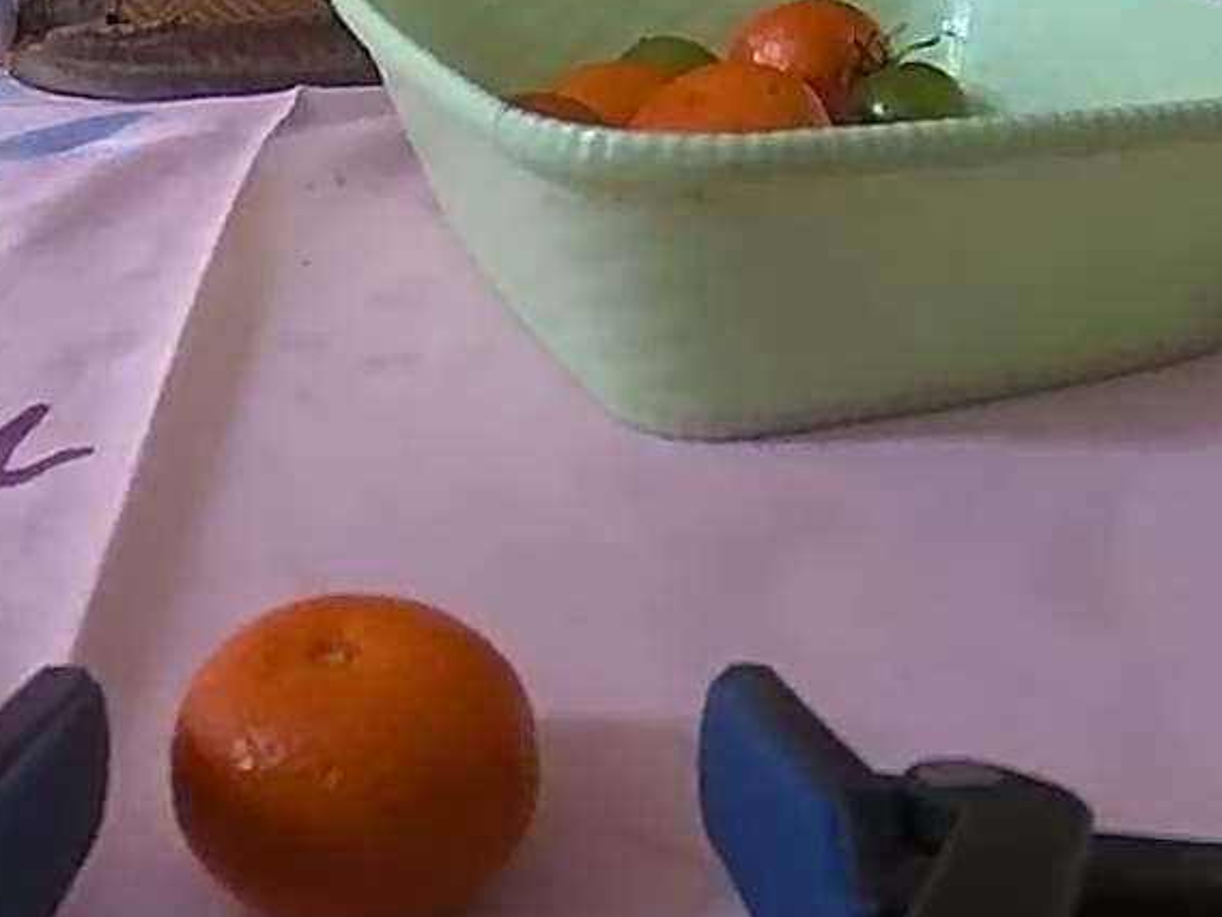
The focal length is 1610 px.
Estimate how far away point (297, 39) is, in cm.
47.4
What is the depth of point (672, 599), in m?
0.209
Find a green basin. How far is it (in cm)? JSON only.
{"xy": [885, 257], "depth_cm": 22.4}
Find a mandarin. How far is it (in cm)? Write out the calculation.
Location: (356, 763)
Opposite edges: (171, 769), (541, 769)
Size in pixels = 541 − 171 = 370 px
True size ≈ 3.7 cm
Distance from the camera = focal length × true size ÷ size in pixels = 1610 × 3.7 ÷ 370 = 16.1 cm
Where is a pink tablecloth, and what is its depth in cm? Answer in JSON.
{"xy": [971, 580], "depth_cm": 20.7}
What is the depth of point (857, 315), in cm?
23.1
